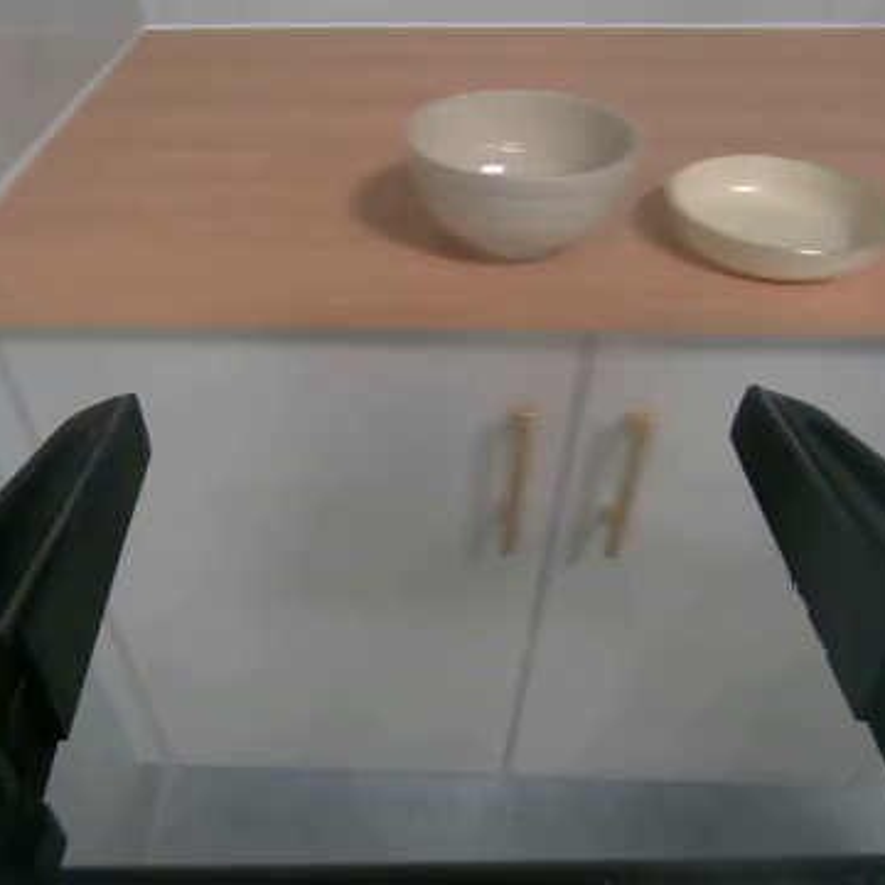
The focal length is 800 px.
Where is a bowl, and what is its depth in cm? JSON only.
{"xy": [522, 156], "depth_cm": 56.5}
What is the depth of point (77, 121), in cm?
67.6
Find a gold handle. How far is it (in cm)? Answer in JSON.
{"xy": [637, 419], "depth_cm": 53.3}
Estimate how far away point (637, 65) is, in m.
0.795
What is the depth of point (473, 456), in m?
0.572
